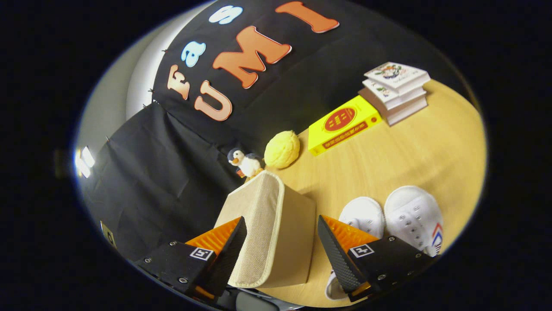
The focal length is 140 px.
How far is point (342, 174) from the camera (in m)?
0.349
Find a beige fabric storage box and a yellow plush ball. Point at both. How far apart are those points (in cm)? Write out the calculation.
Beige fabric storage box: at (277, 211), depth ≈ 23.4 cm
Yellow plush ball: at (282, 146), depth ≈ 54.0 cm
Difference across the image ≈ 16.6 cm
Depth difference = 54.0 − 23.4 = 30.6 cm
Distance = √(difference across the image² + depth difference²) = √(16.6² + 30.6²) = 34.8 cm
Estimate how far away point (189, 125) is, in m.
1.071
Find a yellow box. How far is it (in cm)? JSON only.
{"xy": [355, 115], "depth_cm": 39.8}
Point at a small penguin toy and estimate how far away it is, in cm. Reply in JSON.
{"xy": [246, 161], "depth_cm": 75.4}
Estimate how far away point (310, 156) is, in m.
0.526
